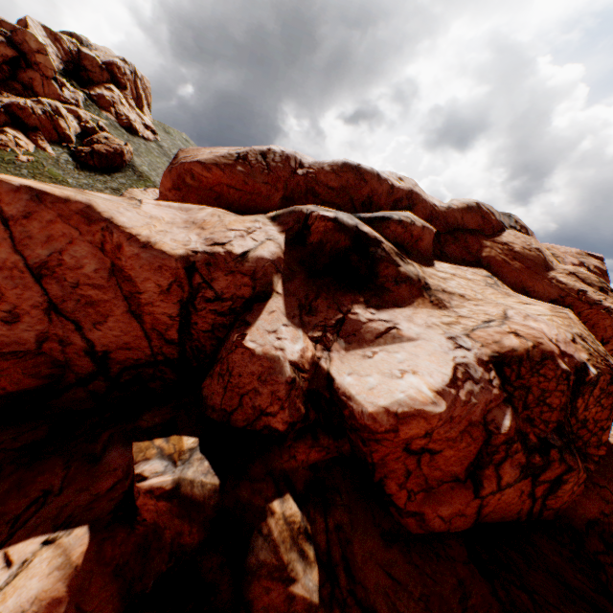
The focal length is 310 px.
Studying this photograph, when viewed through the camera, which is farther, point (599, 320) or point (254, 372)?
point (599, 320)

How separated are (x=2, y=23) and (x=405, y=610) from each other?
3449 inches

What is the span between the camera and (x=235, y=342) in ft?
46.3

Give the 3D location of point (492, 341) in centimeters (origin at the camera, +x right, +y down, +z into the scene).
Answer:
(914, 172, 1504)

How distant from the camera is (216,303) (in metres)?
16.1

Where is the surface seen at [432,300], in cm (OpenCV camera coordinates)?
(749, -37, 1822)

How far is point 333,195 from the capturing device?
24.0m

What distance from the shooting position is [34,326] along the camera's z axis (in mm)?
14953

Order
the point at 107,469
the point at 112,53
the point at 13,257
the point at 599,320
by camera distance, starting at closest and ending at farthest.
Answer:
the point at 107,469 → the point at 13,257 → the point at 599,320 → the point at 112,53

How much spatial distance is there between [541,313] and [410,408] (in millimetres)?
11284

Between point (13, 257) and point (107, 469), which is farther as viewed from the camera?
point (13, 257)

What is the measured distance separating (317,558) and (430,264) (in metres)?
18.5

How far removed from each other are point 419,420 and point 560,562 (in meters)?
9.67

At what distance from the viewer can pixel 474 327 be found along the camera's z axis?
16.2m

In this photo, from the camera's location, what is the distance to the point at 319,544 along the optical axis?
11.0 metres

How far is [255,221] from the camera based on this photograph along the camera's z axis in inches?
802

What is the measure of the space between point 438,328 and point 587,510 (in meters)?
11.6

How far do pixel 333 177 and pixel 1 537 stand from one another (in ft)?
83.1

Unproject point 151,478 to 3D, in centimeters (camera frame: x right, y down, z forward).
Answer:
(-531, 590, 1052)

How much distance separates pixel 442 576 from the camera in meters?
11.4

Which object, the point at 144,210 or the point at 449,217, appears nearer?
the point at 144,210

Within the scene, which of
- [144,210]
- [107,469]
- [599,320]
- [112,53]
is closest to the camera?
[107,469]

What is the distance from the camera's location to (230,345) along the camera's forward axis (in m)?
14.4
